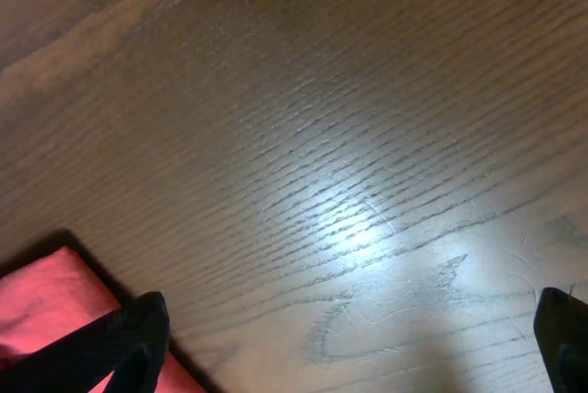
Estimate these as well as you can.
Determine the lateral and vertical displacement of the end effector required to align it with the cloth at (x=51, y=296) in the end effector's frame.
181 millimeters to the left, then 84 millimeters down
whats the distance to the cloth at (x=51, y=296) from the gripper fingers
roughly 224 millimeters
